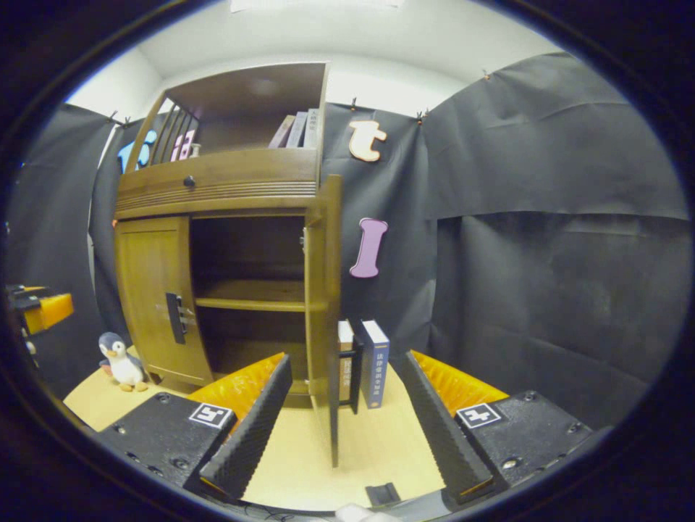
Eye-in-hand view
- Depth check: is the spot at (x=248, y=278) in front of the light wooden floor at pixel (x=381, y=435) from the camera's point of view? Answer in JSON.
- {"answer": false}
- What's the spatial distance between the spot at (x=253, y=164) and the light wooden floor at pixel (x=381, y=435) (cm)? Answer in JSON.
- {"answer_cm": 80.1}
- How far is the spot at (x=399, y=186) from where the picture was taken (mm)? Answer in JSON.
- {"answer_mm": 1110}
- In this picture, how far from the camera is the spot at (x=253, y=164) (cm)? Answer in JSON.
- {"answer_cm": 42.6}
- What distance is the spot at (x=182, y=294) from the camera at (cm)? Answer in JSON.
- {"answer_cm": 43.7}
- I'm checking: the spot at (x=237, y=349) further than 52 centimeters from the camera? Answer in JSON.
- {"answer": true}
